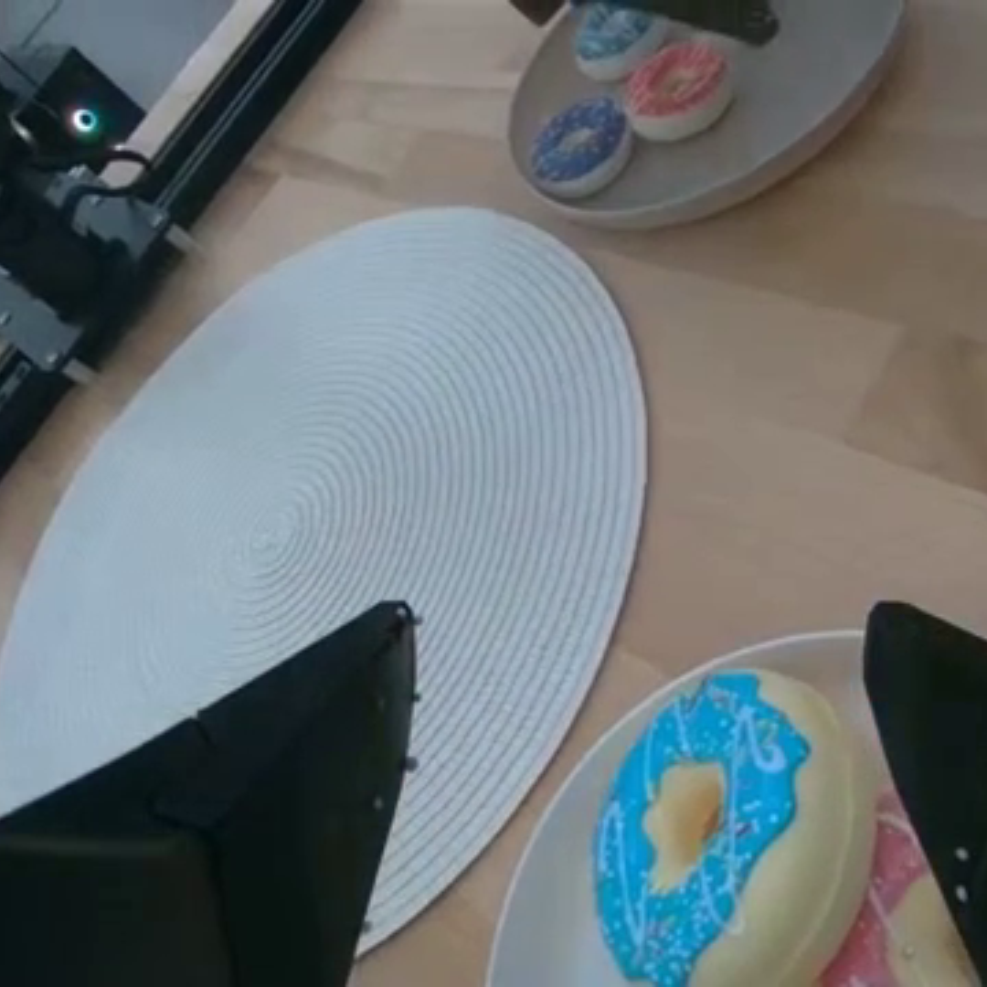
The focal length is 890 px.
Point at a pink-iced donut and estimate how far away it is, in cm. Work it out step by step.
Pixel: (675, 91)
Opposite edges: (626, 109), (728, 75)
Size in the image = sqrt((728 - 626)**2 + (109 - 75)**2) = 108 px
True size ~ 4.5 cm
Distance from the camera = focal length * true size / size in the image = 890 * 4.5 / 108 = 37.1 cm
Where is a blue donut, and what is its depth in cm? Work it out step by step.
Pixel: (577, 141)
Opposite edges: (534, 170), (620, 112)
Size in the image = sqrt((620 - 534)**2 + (170 - 112)**2) = 104 px
True size ~ 4.7 cm
Distance from the camera = focal length * true size / size in the image = 890 * 4.7 / 104 = 40.2 cm
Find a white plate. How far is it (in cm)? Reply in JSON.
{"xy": [535, 930], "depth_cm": 25.6}
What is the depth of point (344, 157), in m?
0.537
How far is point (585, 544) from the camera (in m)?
0.322
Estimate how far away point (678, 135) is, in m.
0.384
